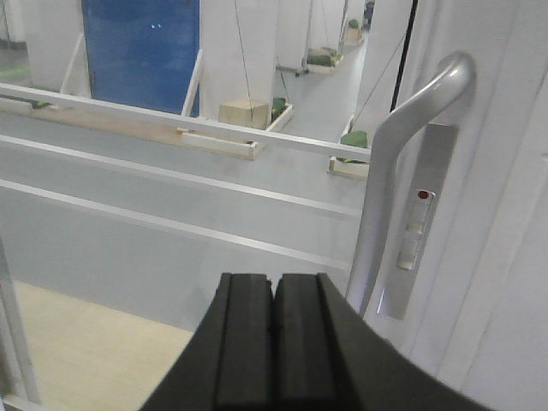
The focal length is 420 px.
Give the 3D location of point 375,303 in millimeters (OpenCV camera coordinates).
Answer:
(110, 118, 448)

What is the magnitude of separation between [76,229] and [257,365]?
0.540m

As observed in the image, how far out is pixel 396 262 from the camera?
0.423 m

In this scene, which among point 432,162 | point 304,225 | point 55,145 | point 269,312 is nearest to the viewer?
point 269,312

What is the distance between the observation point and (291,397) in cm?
7.3

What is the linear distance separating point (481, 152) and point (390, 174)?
0.290 feet

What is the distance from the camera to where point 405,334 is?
0.457 m

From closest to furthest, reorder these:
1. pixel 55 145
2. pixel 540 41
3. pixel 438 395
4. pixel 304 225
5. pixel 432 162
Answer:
pixel 438 395
pixel 540 41
pixel 432 162
pixel 304 225
pixel 55 145

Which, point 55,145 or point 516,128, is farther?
point 55,145

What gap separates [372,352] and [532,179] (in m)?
0.348

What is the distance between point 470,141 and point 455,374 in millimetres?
272

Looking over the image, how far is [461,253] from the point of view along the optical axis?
40.3 centimetres

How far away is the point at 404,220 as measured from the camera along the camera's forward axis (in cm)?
40.2

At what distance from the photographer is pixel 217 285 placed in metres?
0.520

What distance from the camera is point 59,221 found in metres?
0.561

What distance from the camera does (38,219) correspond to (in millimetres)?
574

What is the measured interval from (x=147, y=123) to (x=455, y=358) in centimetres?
41.6

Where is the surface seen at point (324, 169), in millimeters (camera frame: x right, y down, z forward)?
(51, -23, 413)

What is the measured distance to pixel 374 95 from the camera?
0.399 metres

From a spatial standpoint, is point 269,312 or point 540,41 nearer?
point 269,312

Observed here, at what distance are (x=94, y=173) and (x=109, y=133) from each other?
0.061 meters

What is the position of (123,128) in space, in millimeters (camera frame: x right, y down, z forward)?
(-162, -70, 463)

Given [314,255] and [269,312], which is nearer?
[269,312]
